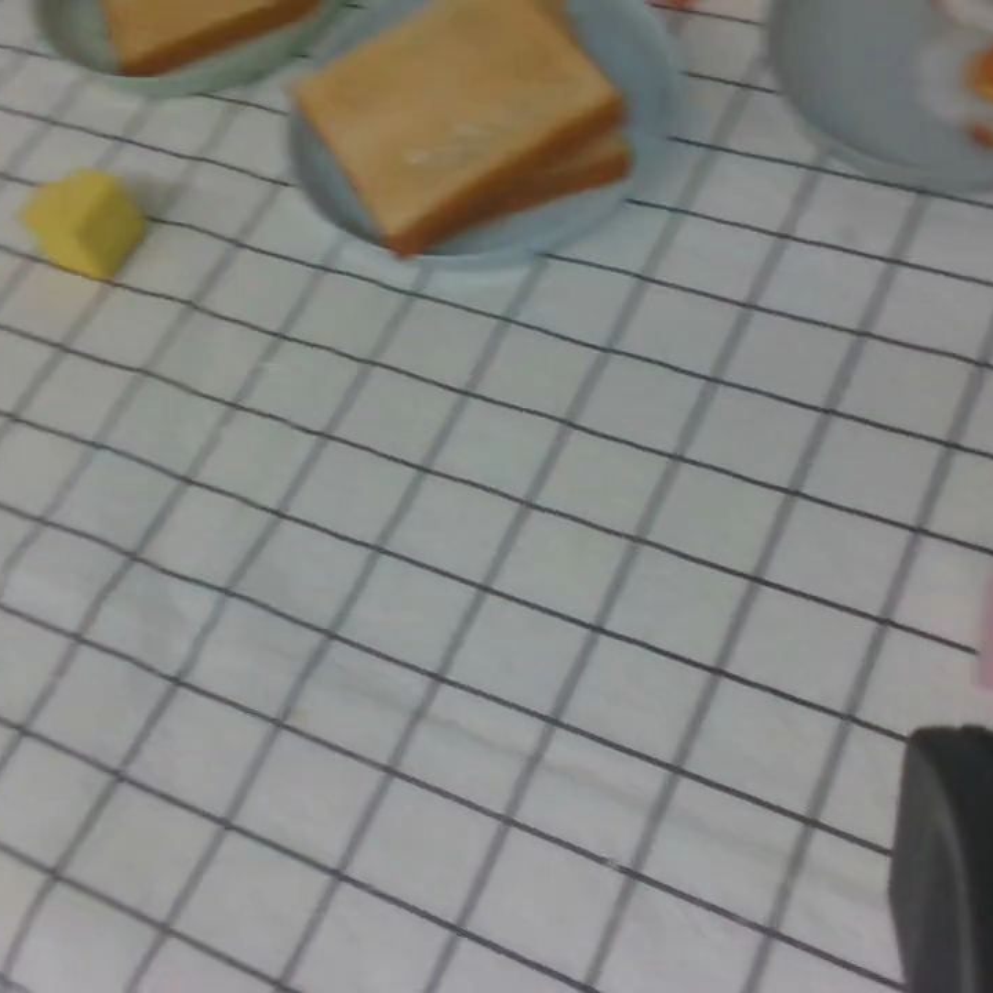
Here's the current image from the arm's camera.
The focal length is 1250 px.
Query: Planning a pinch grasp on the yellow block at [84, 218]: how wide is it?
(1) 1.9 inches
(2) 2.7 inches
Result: 1
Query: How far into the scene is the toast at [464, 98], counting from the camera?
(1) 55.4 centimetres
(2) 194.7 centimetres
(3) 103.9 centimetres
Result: 1
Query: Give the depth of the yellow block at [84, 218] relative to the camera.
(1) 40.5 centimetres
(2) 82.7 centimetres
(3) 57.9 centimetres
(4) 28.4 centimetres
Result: 3
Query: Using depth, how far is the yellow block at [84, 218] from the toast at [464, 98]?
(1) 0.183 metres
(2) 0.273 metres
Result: 1
